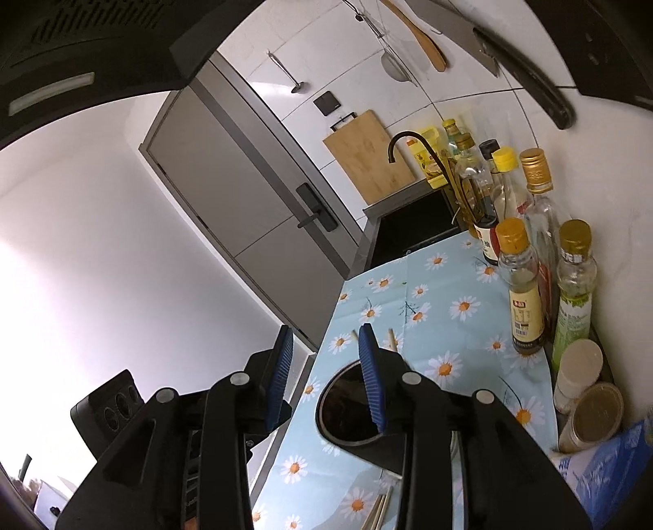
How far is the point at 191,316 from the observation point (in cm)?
136.4

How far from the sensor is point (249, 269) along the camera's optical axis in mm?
1656

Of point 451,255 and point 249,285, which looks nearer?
point 451,255

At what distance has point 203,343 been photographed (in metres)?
1.355

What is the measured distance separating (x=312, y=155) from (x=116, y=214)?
123.2 centimetres

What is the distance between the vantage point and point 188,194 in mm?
1411

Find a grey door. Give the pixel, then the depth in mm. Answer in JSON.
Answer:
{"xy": [253, 196], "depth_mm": 1307}

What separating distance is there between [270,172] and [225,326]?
100.1 cm

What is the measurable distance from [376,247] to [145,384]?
52.21 inches

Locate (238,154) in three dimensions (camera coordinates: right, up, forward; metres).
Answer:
(-0.452, 0.613, 1.169)

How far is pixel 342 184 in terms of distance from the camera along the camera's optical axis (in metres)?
1.122

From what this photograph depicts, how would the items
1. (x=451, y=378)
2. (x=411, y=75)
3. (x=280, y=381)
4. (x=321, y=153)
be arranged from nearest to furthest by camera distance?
(x=280, y=381)
(x=451, y=378)
(x=411, y=75)
(x=321, y=153)

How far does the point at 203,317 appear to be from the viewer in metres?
1.428

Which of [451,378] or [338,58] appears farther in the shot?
[338,58]

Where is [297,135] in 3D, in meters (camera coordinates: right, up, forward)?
(-0.121, 0.618, 1.028)

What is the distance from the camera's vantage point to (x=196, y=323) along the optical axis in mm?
1371

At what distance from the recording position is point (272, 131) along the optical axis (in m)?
1.052

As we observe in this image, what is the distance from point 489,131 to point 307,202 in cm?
98.3
